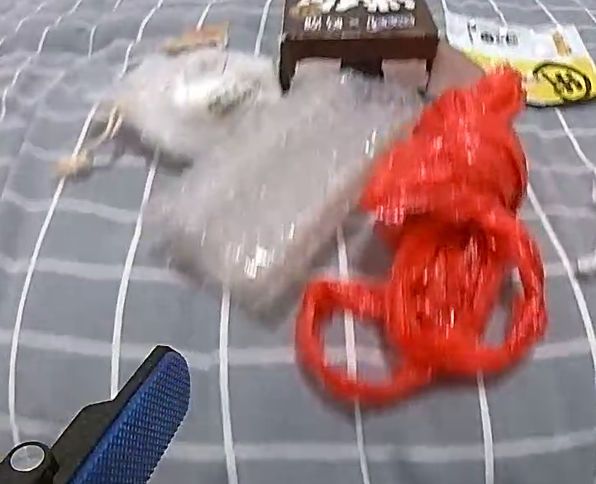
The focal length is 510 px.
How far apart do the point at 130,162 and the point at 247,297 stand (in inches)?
4.46

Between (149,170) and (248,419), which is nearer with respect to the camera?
(248,419)

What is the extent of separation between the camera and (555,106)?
0.949 ft

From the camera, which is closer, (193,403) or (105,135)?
(193,403)

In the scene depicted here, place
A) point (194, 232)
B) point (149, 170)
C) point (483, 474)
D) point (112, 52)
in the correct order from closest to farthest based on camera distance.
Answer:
1. point (483, 474)
2. point (194, 232)
3. point (149, 170)
4. point (112, 52)

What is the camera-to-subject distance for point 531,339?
0.554ft

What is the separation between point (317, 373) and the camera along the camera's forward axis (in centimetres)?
17.4

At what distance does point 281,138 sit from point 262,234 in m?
0.054

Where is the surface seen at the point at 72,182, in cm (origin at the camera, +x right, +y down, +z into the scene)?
(-12.0, -2.9, 24.9)

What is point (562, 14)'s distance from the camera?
379mm

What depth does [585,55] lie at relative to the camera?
307mm

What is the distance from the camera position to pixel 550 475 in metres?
0.164

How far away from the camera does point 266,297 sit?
198 mm

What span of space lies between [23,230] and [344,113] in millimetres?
171

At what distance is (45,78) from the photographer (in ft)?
1.096

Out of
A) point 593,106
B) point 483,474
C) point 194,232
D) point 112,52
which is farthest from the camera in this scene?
point 112,52

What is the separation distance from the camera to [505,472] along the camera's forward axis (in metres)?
0.165

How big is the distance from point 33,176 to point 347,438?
0.208 m

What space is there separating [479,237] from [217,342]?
11.0 cm

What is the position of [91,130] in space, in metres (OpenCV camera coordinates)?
(-0.124, -0.063, 0.279)

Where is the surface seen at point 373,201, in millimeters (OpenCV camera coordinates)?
(27, -15, 181)

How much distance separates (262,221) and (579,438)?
0.497 feet
